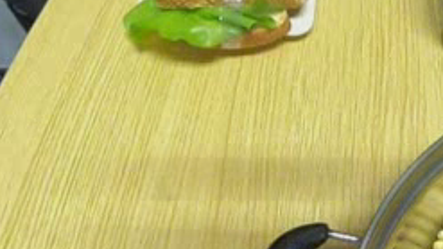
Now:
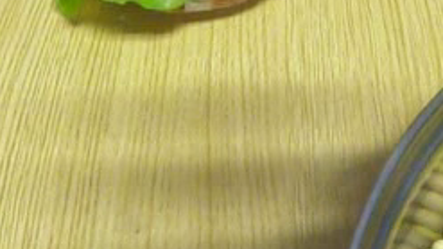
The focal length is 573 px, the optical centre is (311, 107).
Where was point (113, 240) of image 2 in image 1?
[148, 208]
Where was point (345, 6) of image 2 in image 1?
[343, 52]
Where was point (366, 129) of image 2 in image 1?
[339, 146]
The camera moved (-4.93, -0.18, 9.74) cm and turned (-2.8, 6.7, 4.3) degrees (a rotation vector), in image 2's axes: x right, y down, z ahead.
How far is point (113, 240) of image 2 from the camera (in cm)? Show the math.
In image 1: (148, 208)
Lens distortion: too large to triangulate
Depth by eye ≈ 22.8 cm
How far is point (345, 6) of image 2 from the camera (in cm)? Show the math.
In image 1: (343, 52)
Lens distortion: too large to triangulate
Depth by eye ≈ 32.2 cm
